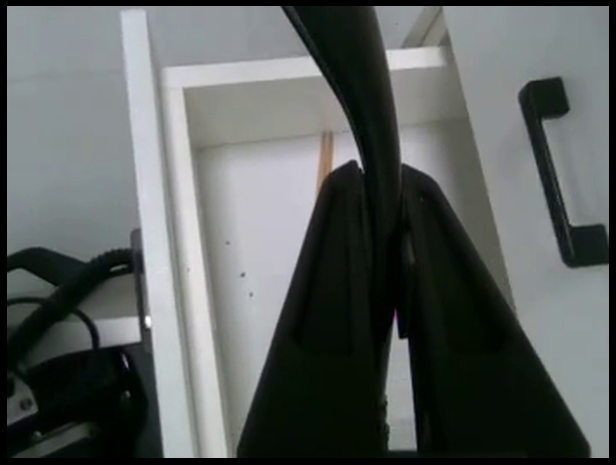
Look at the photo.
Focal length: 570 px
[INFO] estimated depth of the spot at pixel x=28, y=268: 0.690 m
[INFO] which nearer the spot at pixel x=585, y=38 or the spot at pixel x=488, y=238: the spot at pixel x=585, y=38
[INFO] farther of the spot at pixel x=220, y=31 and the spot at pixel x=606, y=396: the spot at pixel x=220, y=31
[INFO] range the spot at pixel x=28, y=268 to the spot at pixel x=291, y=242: 0.346 m
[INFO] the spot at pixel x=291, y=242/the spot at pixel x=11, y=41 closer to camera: the spot at pixel x=291, y=242
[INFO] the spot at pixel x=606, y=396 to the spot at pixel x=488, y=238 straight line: 0.279 m
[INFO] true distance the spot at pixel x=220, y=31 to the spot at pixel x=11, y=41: 0.352 m
